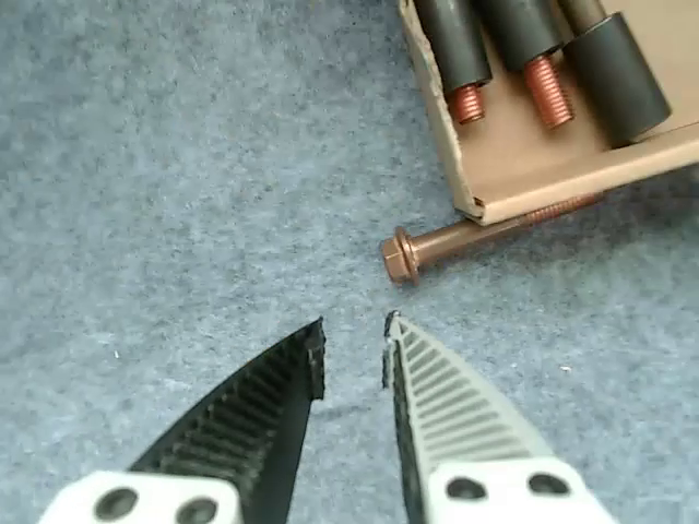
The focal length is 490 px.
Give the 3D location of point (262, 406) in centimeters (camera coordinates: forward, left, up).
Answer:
(10.1, 1.8, -3.0)

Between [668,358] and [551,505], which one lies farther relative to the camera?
[668,358]

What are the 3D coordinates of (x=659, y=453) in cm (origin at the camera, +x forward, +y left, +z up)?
(17.6, -11.1, -6.9)

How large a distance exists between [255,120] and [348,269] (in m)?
0.062

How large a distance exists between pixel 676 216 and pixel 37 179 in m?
0.227

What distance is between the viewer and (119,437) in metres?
0.197

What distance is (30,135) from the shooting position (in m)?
0.184

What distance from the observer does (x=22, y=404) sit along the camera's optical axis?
0.200 m

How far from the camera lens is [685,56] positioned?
155 millimetres

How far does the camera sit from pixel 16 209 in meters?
0.189

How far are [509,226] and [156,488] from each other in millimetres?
127

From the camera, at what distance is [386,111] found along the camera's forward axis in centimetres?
16.9

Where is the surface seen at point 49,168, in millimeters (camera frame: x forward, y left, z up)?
(185, 112, 35)

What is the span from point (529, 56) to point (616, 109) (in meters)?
0.030

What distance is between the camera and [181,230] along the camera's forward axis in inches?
7.20

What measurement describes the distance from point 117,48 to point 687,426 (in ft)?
0.795

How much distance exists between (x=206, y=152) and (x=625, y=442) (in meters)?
0.183

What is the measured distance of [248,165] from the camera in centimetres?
17.7

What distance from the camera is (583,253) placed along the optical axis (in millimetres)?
169

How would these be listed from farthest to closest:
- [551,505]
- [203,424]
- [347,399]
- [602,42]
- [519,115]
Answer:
[347,399] → [519,115] → [602,42] → [203,424] → [551,505]

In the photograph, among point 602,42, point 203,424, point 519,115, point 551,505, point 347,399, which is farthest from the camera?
point 347,399

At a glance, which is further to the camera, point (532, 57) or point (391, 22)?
point (391, 22)

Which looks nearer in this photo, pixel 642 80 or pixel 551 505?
pixel 551 505
